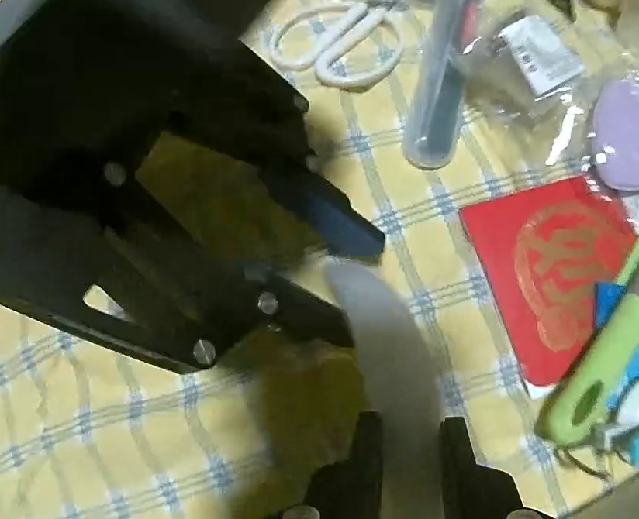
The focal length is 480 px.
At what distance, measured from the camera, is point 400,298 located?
207 millimetres

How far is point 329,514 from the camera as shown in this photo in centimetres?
7.9

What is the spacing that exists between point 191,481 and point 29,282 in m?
0.132

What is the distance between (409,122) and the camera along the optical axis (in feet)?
0.769

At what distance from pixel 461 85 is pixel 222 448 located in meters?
0.211

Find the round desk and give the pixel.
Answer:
(56, 448)

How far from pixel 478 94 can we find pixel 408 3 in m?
0.075

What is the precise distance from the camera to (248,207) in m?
0.224

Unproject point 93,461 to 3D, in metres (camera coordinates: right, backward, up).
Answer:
(-0.110, -0.193, -0.089)

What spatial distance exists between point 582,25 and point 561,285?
0.587 feet

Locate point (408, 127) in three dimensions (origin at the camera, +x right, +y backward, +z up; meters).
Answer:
(0.043, -0.234, 0.067)

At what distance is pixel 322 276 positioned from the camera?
212 millimetres

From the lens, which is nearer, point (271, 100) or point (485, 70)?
point (271, 100)

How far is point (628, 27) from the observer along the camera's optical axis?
242 mm

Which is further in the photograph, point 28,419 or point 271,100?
point 28,419

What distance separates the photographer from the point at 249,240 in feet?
0.722

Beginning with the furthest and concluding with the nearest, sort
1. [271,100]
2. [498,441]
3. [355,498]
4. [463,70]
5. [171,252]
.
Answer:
[463,70]
[498,441]
[271,100]
[171,252]
[355,498]

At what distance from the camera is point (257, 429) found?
19.6 centimetres
